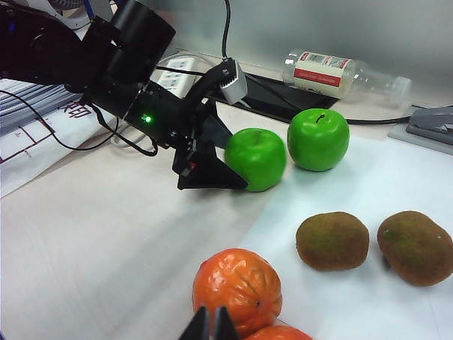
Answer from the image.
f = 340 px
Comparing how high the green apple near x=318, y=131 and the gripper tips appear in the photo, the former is higher.
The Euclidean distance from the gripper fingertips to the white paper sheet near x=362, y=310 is 26.1 centimetres.
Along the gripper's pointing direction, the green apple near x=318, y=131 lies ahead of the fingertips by 32.2 centimetres.
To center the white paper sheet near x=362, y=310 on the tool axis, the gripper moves 11.4 centimetres right and 18.5 centimetres down.
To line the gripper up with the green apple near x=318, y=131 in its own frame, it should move 9.3 centimetres right and 8.6 centimetres down.
